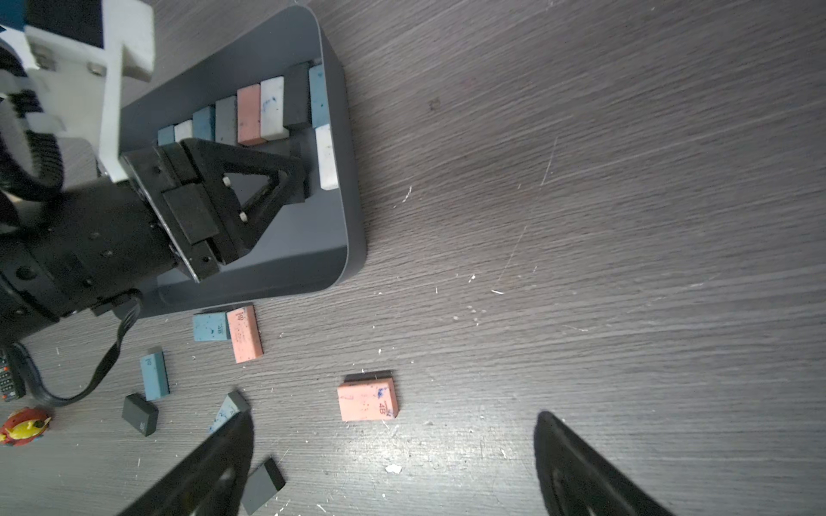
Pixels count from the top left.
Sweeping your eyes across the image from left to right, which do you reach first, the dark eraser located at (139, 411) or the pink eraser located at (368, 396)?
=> the dark eraser
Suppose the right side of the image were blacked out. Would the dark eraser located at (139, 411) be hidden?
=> no
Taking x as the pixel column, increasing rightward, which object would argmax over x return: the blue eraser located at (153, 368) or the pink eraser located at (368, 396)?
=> the pink eraser
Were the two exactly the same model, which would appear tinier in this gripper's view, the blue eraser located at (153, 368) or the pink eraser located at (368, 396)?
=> the blue eraser
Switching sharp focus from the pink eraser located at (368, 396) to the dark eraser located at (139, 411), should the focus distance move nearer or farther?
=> farther
